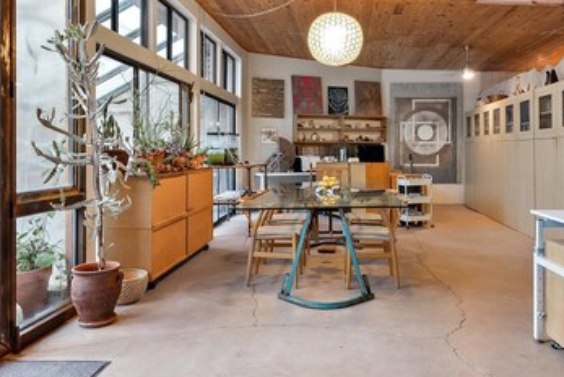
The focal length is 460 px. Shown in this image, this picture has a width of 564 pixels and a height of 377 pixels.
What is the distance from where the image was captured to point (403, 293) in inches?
144

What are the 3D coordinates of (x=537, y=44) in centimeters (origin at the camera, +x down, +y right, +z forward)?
(-231, 410, 698)

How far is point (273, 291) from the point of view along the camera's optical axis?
3804 millimetres

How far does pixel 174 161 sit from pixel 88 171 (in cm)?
91

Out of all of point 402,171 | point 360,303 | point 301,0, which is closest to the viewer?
point 360,303

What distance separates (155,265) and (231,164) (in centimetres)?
251

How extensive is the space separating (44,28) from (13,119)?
0.86m

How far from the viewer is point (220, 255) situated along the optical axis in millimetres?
5111

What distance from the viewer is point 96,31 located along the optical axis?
11.6 feet

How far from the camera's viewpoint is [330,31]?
4017 mm

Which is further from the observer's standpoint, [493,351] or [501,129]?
[501,129]

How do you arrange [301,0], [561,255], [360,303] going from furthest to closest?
[301,0] → [360,303] → [561,255]

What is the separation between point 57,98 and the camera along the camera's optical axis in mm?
3359

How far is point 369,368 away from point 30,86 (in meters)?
2.72

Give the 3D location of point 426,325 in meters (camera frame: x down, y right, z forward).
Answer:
(0.87, 0.93, 2.97)

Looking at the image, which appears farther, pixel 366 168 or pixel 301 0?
pixel 366 168

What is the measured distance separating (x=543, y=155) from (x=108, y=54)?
500 cm

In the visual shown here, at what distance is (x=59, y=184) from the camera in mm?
3358

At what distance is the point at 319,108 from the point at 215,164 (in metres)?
3.82

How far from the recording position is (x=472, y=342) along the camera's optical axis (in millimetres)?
2693

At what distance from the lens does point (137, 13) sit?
4.55m

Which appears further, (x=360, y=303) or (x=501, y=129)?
(x=501, y=129)

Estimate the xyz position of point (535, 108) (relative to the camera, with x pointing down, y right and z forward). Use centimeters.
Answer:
(-105, 330, 572)
